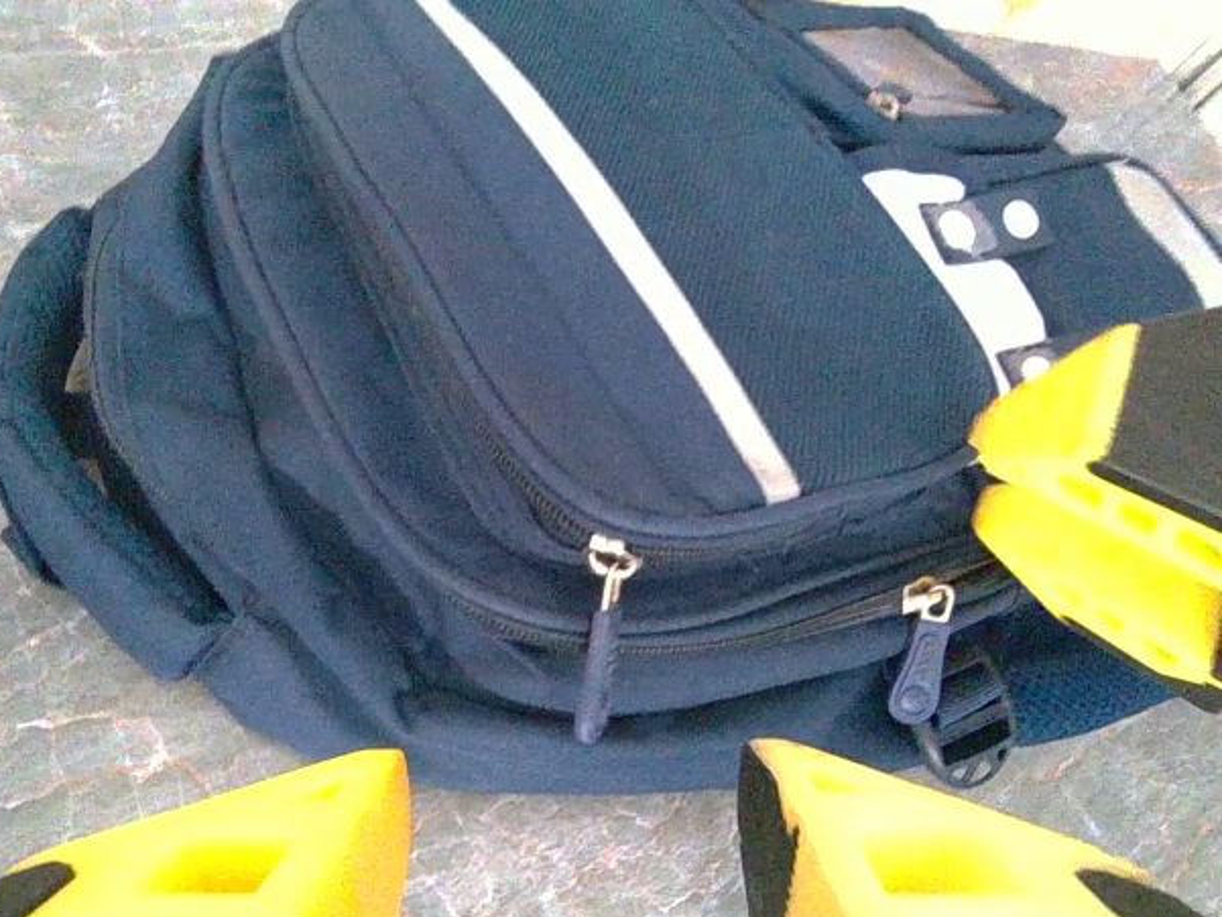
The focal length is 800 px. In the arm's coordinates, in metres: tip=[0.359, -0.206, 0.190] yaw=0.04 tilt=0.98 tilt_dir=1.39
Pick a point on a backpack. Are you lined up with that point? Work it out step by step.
Backpack: at (493, 411)
Going straight down, the gripper lands at: (401, 865)
Error right in the image ≈ 0.000 m
Error up in the image ≈ 0.089 m
Image right, in the arm's axes = (cos(yaw), sin(yaw)) = (cos(0.04), sin(0.04)) = (0.999, 0.040)
Image up, in the arm's axes = (-sin(yaw), cos(yaw)) = (-0.040, 0.999)
Move = error right × image right + error up × image up = 0.000 × (0.999, 0.040) + 0.089 × (-0.040, 0.999) = (-0.004, 0.089) m
Target = tip + move = (0.359, -0.206) + (-0.004, 0.089) = (0.355, -0.117) m
Length of the move = √((-0.004)² + 0.089²) = 0.089 m
Lined up (within 0.02 m)? 0.089 ≥ 0.02, so no
